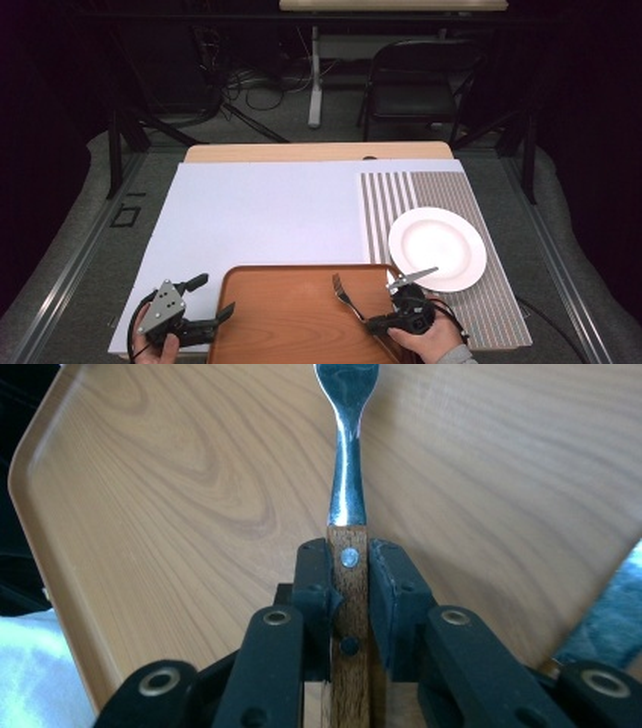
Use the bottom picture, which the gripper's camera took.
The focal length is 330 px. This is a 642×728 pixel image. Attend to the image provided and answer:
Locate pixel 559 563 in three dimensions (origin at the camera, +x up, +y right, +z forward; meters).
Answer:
(-0.005, 0.068, 0.093)

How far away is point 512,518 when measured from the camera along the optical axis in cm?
10.1

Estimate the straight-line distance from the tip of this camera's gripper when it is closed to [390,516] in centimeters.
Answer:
2.6

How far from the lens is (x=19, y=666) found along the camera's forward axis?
169mm

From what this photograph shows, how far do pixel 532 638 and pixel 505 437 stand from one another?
0.208 feet

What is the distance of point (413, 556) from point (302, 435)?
0.073m

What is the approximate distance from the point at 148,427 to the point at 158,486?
0.147 feet

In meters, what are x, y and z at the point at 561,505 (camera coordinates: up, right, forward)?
(0.012, 0.071, 0.095)

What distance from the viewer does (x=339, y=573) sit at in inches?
3.53

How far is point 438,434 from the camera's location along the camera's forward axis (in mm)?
117

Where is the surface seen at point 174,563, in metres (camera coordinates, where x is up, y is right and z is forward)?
(-0.009, -0.074, 0.167)

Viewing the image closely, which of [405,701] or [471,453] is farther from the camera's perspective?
[471,453]

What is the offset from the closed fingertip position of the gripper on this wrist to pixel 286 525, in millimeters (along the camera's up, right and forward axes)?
(17, -23, 27)

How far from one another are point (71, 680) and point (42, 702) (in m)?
0.014

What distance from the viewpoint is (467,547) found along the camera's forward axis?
105mm

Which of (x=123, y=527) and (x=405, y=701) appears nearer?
(x=405, y=701)

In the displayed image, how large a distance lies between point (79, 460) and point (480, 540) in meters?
0.269

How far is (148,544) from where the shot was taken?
18.0 centimetres

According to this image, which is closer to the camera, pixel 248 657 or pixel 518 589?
pixel 248 657

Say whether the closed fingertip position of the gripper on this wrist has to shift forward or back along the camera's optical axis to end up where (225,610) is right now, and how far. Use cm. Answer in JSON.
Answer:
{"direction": "forward", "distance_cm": 3.4}

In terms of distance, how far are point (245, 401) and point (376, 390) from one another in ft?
0.229

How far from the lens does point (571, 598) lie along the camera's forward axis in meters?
0.090

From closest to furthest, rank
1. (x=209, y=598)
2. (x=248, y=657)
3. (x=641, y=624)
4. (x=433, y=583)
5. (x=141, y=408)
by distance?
1. (x=248, y=657)
2. (x=641, y=624)
3. (x=433, y=583)
4. (x=209, y=598)
5. (x=141, y=408)

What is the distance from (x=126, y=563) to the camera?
0.187 metres

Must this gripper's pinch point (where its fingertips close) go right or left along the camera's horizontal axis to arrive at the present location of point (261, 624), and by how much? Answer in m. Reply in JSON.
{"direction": "left", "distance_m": 0.021}

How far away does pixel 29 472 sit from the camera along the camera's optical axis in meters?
0.273

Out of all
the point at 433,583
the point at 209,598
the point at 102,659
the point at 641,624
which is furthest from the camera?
the point at 102,659
